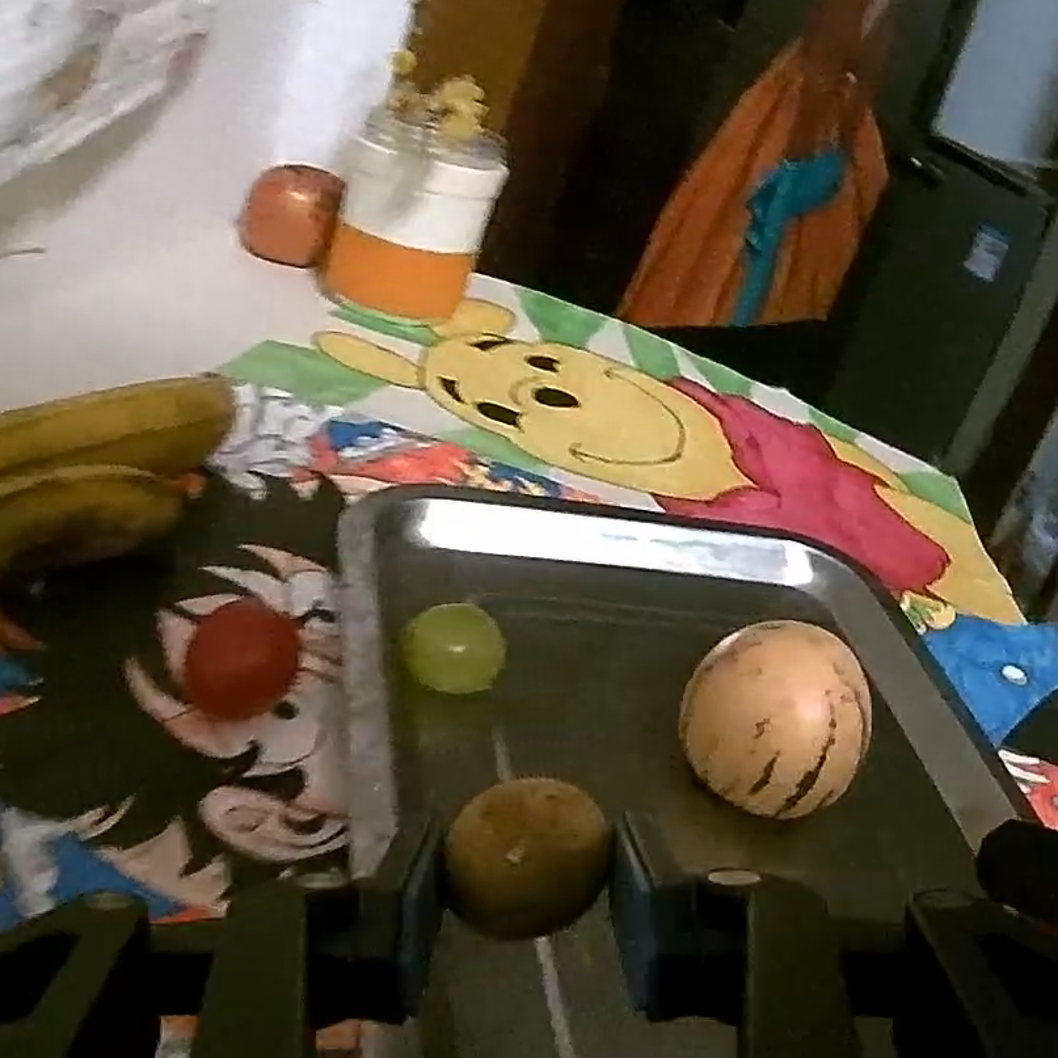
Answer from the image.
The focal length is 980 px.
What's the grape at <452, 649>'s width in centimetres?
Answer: 2.9
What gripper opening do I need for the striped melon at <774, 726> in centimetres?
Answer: 5.2
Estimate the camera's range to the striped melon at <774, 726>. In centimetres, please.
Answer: 24.3
